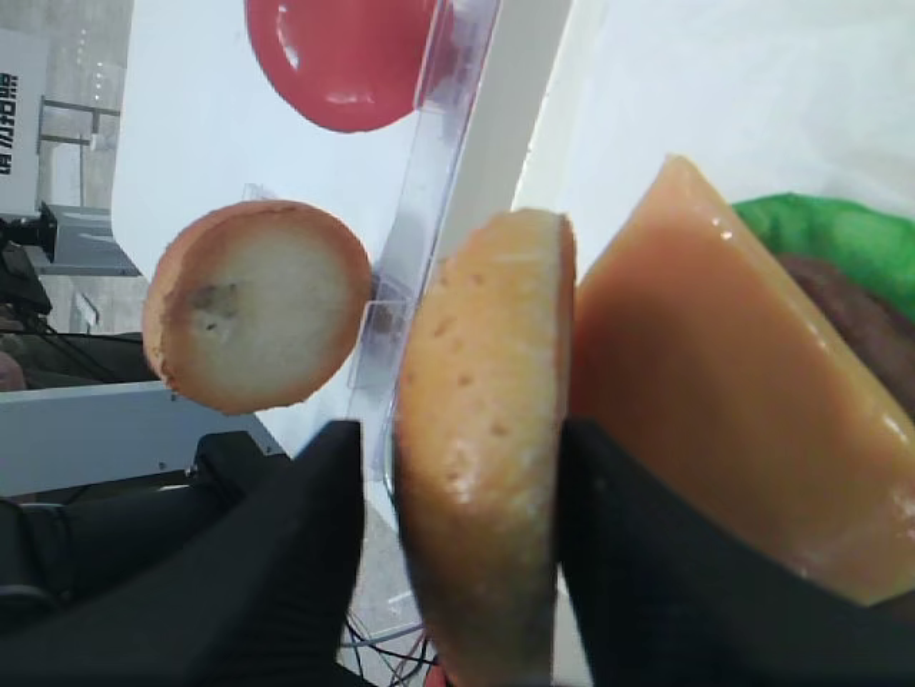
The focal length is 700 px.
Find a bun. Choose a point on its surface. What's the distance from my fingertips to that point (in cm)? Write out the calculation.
Where the fingertips would meet: pixel (459, 464), depth ~ 12.2 cm
Bun: pixel (262, 286), depth ~ 27.7 cm
Forward = object depth - fingertip depth = 27.7 - 12.2 = 15.5 cm
Right of the fingertips ~ -7.9 cm
Down from the fingertips ~ -3.9 cm
Distance = sqrt(forward**2 + right**2 + down**2) = sqrt(15.5**2 + (-7.9)**2 + (-3.9)**2) = 17.8 cm
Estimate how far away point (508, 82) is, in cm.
23.8
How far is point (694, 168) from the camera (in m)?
0.146
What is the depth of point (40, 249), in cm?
93.8
